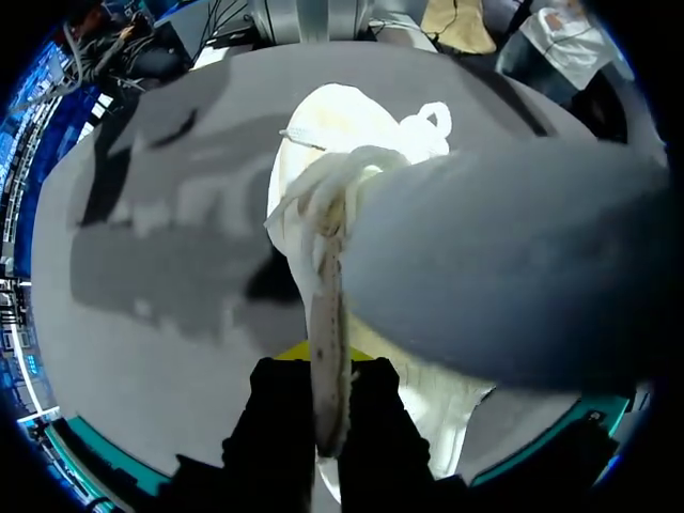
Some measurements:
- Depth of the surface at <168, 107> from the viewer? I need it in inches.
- Depth: 7.3 in.
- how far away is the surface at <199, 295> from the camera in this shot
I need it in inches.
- Roughly 6.5 in from the viewpoint.
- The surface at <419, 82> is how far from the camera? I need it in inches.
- The camera is 7.6 in from the surface at <419, 82>.
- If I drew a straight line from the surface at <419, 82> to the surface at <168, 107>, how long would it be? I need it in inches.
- Roughly 12.4 in.
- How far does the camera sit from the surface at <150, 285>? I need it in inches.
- I'd say 6.5 in.
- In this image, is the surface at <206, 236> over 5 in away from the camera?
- Yes.
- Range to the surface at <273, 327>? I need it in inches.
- It's 6.5 in away.
